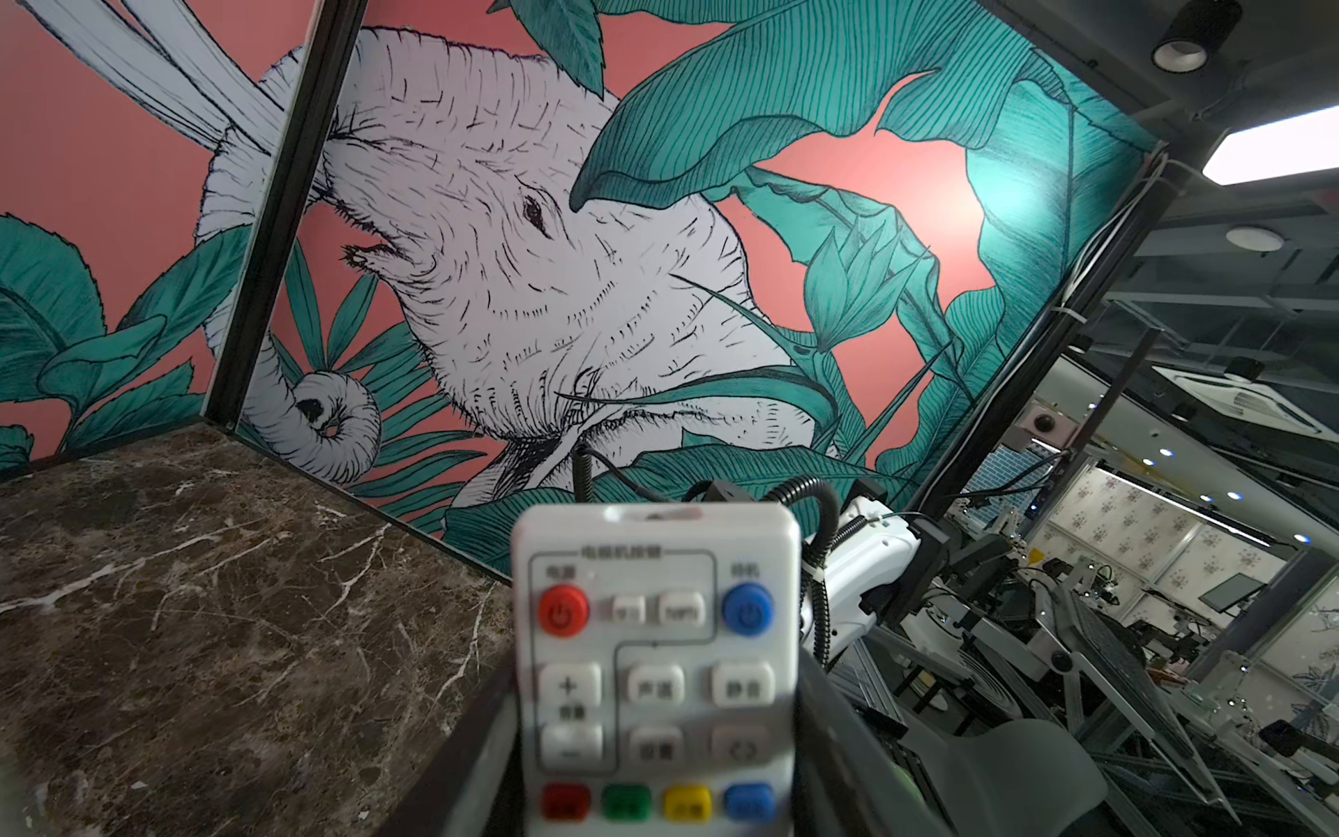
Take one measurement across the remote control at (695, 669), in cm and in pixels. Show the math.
Actual span: about 4.7 cm
Edges: (517, 669), (796, 669)
Span in pixels = 796 - 517 = 279 px
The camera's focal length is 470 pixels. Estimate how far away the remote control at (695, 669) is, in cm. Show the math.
Distance from the camera = focal length * actual span / span in pixels = 470 * 4.7 / 279 = 7.9 cm
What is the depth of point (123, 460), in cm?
56.3
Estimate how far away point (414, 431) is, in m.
0.744
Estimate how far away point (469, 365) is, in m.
0.717
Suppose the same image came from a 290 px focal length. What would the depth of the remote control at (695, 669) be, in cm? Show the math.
Distance from the camera = focal length * actual span / span in pixels = 290 * 4.7 / 279 = 4.9 cm
